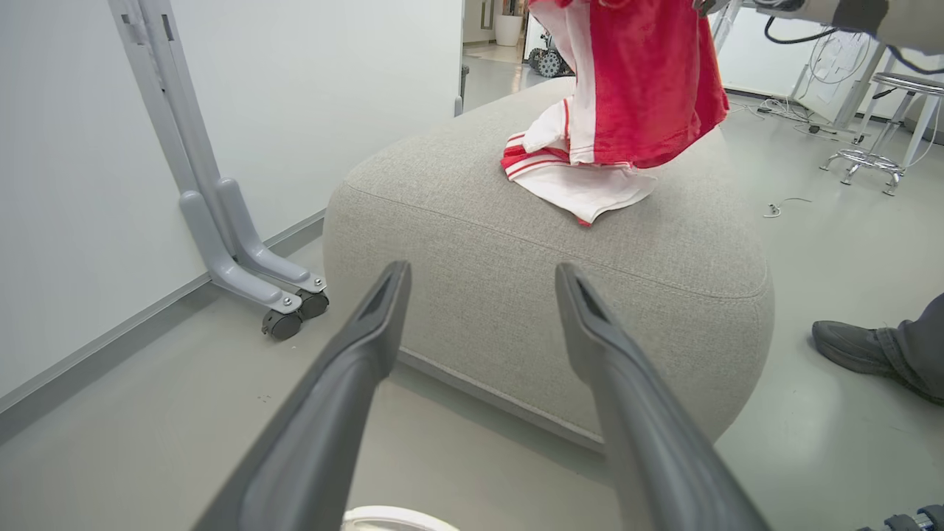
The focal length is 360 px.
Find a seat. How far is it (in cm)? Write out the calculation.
Location: (516, 251)
Edges: (339, 183), (772, 328)
Size in pixels = √((772 - 339)² + (328 - 183)²) = 457 px
True size ≈ 51.0 cm
Distance = focal length × true size / size in pixels = 360 × 51.0 / 457 = 40.2 cm
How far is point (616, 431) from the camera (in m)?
0.068
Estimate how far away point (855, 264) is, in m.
1.019
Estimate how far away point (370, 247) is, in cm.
44.1
